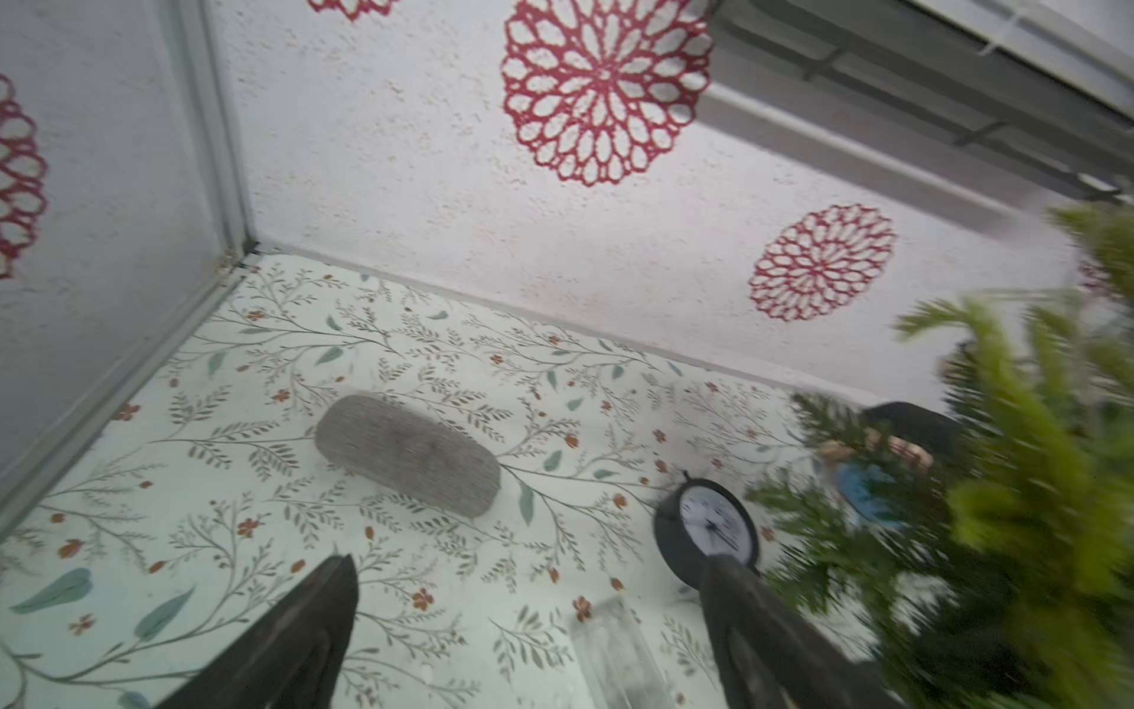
approx. length of the grey pouch: 0.156 meters
direct distance the small black alarm clock located at column 703, row 523–the grey pouch located at column 375, row 439: 0.295 meters
